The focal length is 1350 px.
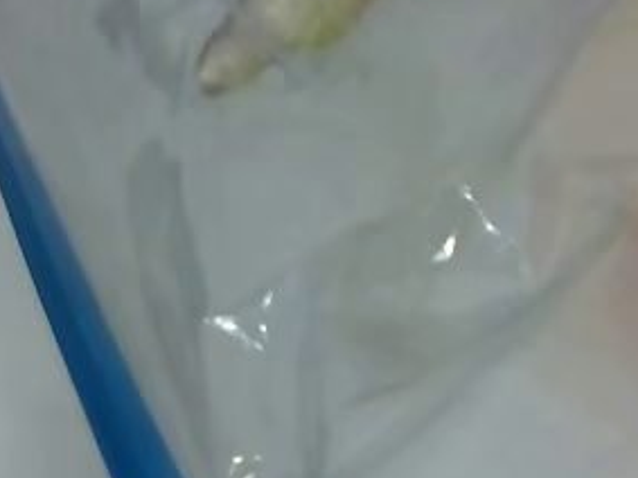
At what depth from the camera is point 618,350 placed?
1.000 ft

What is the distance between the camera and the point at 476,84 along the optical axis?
1.087ft

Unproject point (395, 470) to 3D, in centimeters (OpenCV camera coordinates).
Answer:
(1.9, 5.7, 33.5)

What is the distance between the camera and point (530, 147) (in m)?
0.321

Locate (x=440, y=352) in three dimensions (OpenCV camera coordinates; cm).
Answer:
(2.9, 2.8, 32.9)

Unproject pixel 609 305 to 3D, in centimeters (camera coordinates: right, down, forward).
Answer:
(6.5, 1.5, 30.6)

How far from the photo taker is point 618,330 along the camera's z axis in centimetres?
30.5

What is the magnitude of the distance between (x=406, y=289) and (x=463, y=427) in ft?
0.120

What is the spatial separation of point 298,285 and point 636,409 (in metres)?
0.096

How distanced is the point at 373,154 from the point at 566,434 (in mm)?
88

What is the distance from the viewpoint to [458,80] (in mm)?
335

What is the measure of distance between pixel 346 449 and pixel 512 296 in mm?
60

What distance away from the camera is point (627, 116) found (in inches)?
12.05

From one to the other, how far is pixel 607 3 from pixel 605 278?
0.062 metres

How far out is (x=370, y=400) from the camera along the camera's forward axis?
0.339 m

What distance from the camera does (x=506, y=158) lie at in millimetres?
325

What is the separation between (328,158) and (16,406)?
5.72 inches

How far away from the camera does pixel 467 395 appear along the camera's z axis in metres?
0.325
